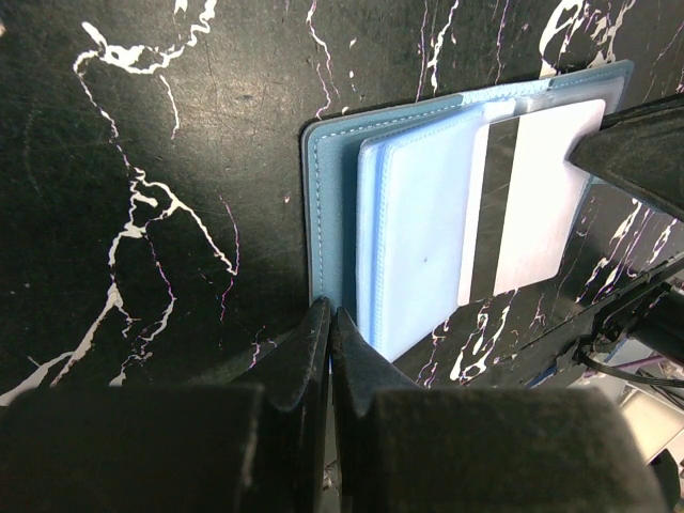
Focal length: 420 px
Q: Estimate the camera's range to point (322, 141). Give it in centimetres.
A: Approx. 11.3cm
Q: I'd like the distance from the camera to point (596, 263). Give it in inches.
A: Approx. 11.7in
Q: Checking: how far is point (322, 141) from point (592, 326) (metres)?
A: Approx. 0.373m
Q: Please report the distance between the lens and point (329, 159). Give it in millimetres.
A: Approx. 117mm
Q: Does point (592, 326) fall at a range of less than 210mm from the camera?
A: No
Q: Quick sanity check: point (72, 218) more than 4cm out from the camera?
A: Yes
